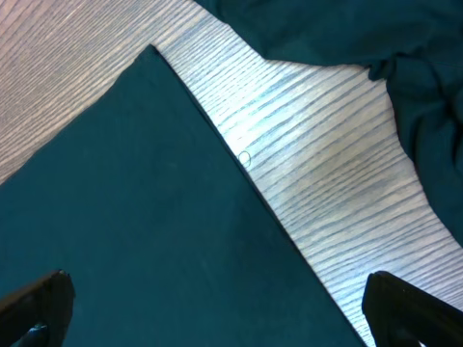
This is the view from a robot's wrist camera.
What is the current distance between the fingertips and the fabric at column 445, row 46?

approximately 24 cm

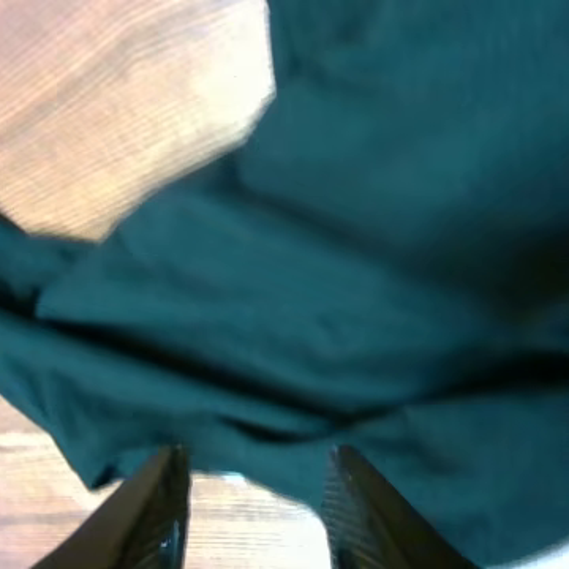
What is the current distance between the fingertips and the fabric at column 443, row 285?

approximately 15 cm

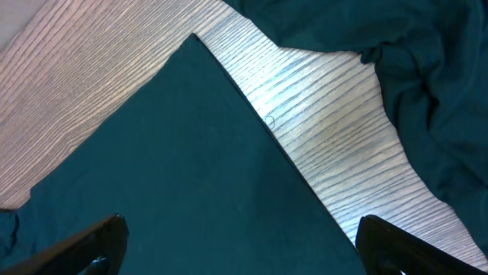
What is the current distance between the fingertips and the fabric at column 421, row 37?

approximately 24 cm

